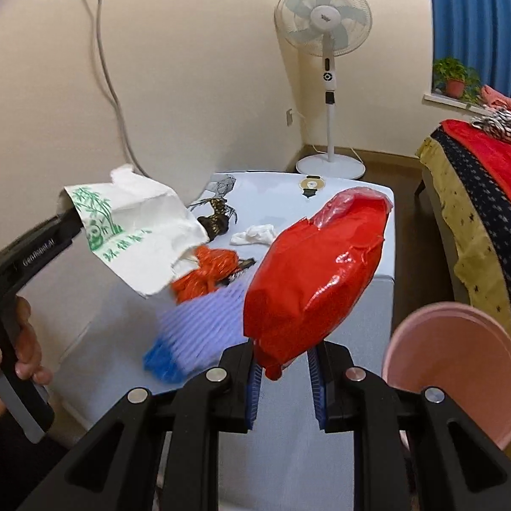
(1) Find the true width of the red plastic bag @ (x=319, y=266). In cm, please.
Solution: 3.1
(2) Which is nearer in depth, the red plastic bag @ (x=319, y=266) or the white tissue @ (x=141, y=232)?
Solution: red plastic bag
